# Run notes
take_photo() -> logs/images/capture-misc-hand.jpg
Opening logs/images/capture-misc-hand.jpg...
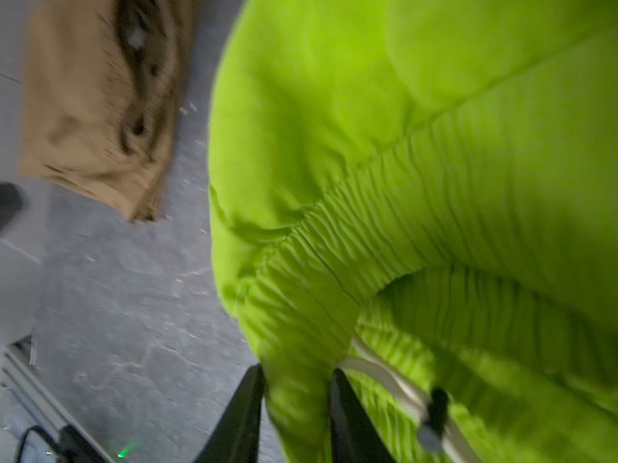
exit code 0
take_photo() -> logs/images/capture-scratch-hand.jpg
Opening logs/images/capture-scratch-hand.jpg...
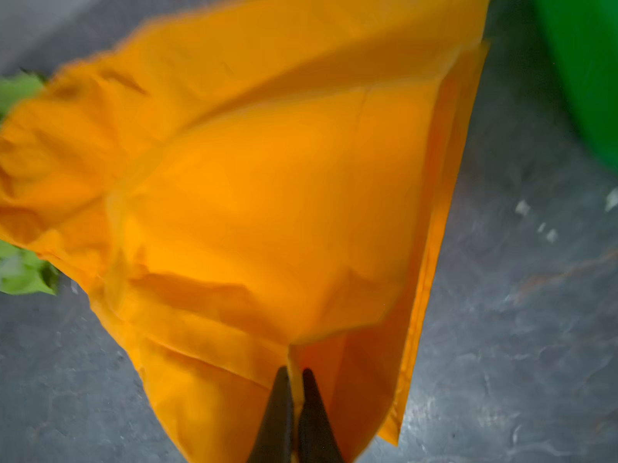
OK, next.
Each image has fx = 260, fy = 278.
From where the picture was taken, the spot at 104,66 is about 11.0 in away.
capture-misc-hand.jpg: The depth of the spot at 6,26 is 14.3 in.
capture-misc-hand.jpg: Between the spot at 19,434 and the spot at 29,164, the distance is 18.3 in.
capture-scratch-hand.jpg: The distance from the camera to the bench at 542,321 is 7.3 in.
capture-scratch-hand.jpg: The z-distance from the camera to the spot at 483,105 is 7.9 in.
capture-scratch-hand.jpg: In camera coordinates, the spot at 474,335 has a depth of 7.8 in.
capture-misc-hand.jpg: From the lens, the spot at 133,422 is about 12.8 in away.
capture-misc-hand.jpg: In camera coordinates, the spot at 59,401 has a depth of 15.5 in.
